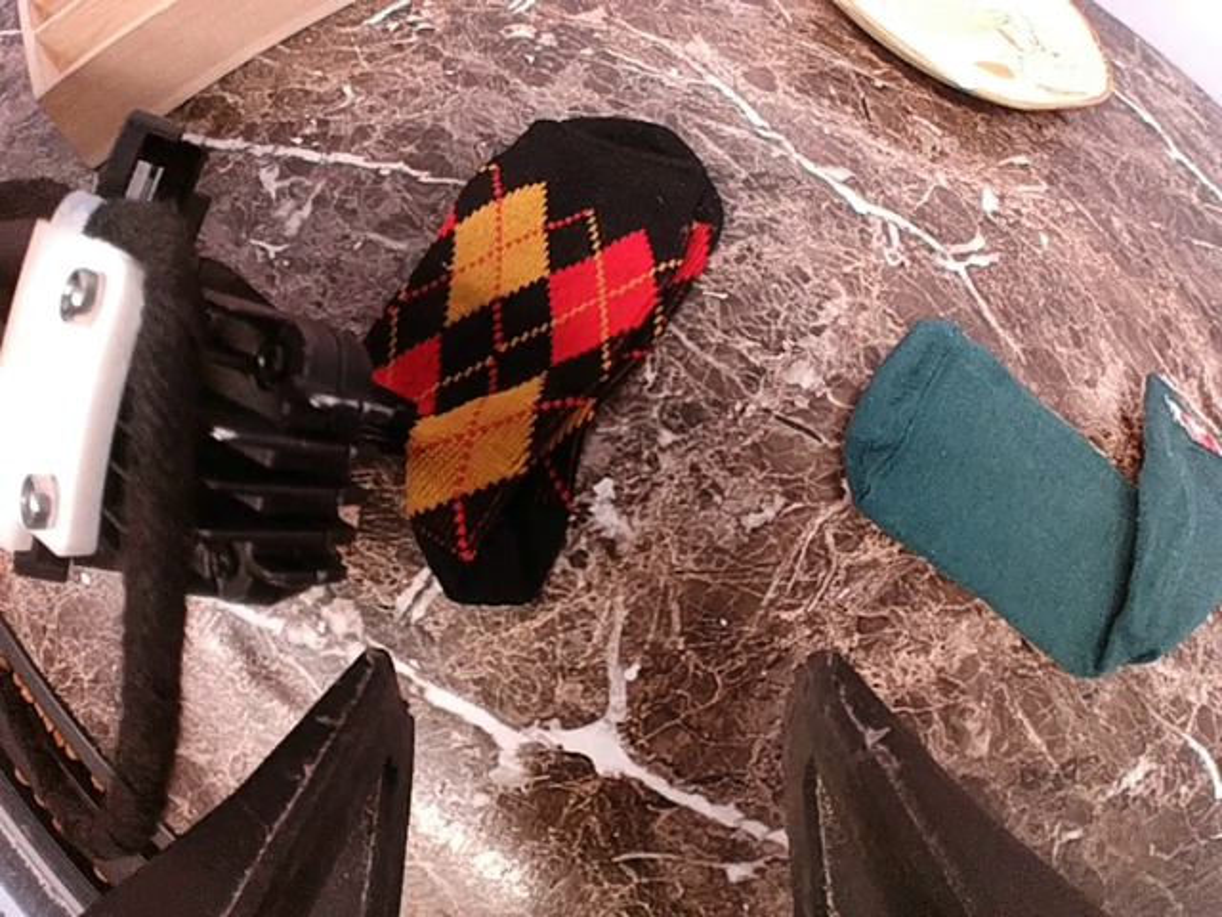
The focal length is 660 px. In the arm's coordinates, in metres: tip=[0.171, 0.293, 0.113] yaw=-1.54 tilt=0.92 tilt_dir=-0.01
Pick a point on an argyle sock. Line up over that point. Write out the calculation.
Argyle sock: pixel (562, 262)
Spot straight below the gripper: (578, 679)
Error right in the image ≈ -0.007 m
Error up in the image ≈ 0.127 m
Image right, in the arm's axes = (cos(yaw), sin(yaw)) = (cos(-1.54), sin(-1.54)) = (0.031, -1.000)
Image up, in the arm's axes = (-sin(yaw), cos(yaw)) = (1.000, 0.031)
Move = error right × image right + error up × image up = -0.007 × (0.031, -1.000) + 0.127 × (1.000, 0.031) = (0.127, 0.011) m
Goal = tip + move = (0.171, 0.293) + (0.127, 0.011) = (0.298, 0.304) m
Length of the move = √(0.127² + 0.011²) = 0.127 m
Lined up before moving (within 0.02 m)? 0.127 ≥ 0.02, so no
